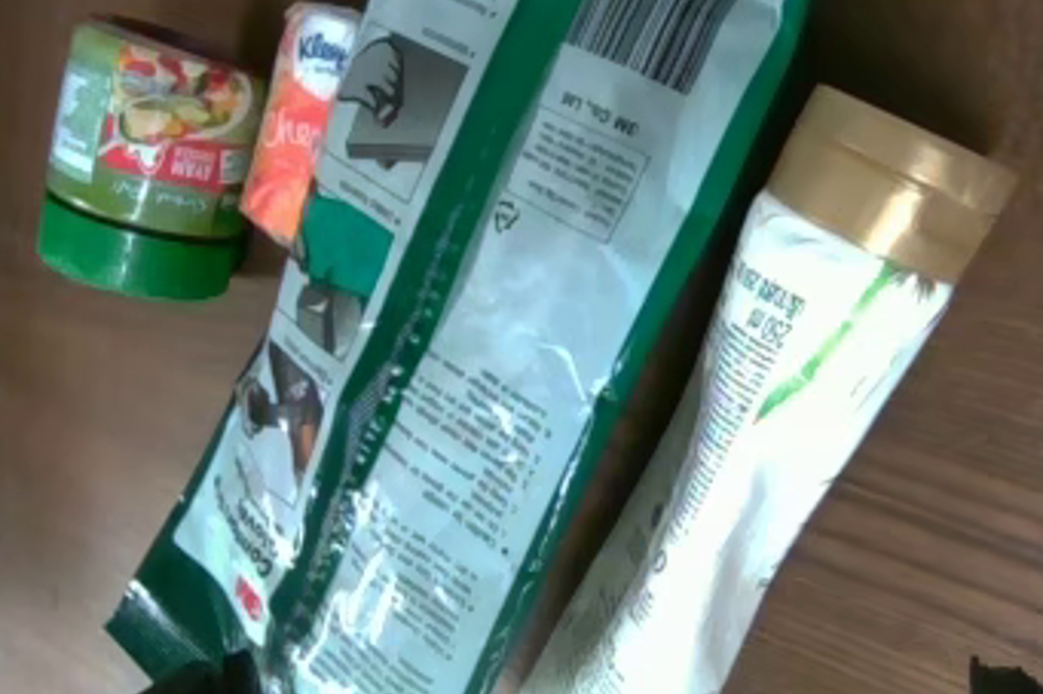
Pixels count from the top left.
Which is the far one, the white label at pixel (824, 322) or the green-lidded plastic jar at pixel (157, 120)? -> The green-lidded plastic jar.
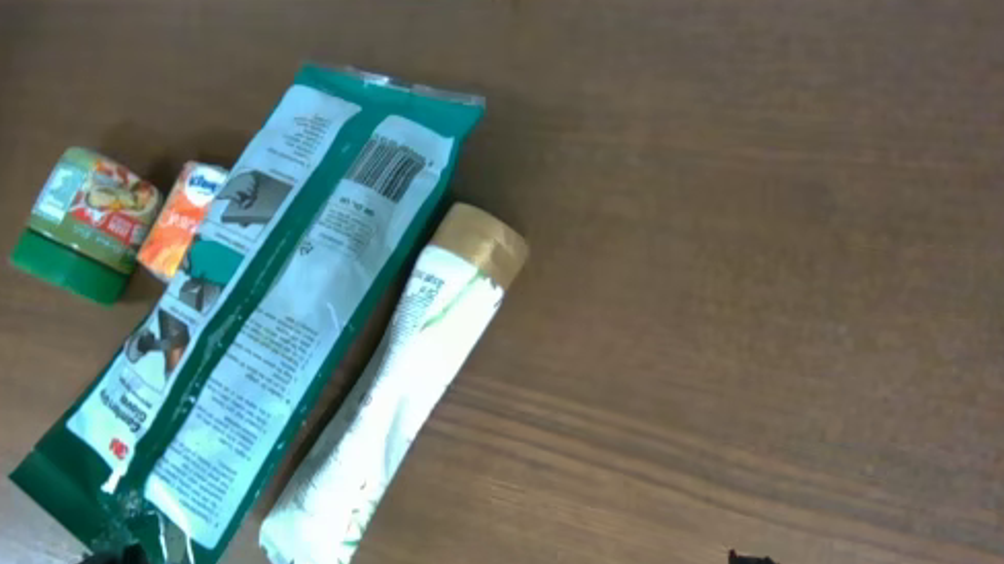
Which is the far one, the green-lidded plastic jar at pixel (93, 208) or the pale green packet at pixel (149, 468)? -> The green-lidded plastic jar.
